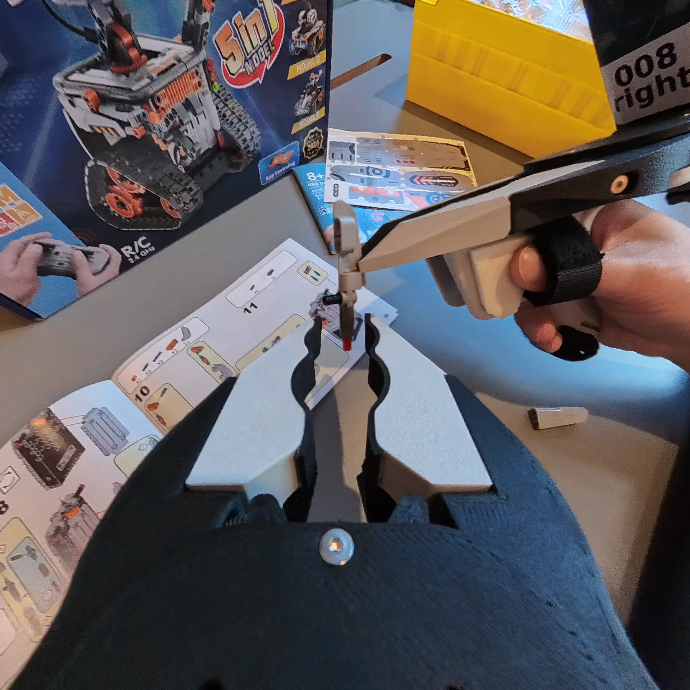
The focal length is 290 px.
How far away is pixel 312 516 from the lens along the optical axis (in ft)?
0.584

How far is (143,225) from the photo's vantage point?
232 mm

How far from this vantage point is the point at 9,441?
6.81 inches

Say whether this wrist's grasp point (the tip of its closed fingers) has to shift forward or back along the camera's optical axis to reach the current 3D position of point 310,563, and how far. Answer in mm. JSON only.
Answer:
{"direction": "back", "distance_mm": 105}

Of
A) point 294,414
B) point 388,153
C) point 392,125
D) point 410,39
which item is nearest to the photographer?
point 294,414

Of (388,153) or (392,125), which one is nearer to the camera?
(388,153)

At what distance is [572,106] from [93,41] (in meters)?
0.400

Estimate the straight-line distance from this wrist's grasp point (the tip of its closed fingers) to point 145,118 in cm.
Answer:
18.8

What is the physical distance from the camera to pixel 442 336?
0.239 m

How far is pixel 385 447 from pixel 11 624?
226 millimetres

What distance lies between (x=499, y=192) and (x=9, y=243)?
0.277 meters

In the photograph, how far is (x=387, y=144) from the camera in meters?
0.344

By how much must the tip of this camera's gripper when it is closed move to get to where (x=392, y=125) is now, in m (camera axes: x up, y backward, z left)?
(0.264, -0.214, -0.061)

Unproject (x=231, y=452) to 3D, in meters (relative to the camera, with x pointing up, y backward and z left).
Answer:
(-0.026, -0.071, 0.028)

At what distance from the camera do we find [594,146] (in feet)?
0.428

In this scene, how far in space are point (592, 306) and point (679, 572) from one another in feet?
0.518

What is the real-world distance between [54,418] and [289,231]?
22.3cm

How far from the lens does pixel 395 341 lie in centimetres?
11.3

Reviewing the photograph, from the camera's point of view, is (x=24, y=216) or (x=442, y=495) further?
(x=24, y=216)

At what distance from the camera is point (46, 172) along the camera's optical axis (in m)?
0.170

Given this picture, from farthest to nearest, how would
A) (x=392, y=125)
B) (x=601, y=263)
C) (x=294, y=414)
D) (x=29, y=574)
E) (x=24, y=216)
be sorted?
1. (x=392, y=125)
2. (x=24, y=216)
3. (x=29, y=574)
4. (x=601, y=263)
5. (x=294, y=414)

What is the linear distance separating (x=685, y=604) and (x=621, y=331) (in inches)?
5.86

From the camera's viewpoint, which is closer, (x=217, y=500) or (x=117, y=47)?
(x=217, y=500)

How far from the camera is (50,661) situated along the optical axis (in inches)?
1.65

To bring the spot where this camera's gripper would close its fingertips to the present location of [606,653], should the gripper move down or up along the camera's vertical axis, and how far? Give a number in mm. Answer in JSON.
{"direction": "down", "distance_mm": 59}

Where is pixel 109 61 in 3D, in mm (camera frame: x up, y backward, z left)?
(156, -159, 130)

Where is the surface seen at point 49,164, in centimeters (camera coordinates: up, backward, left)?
(10.5, -16.9, 17.2)
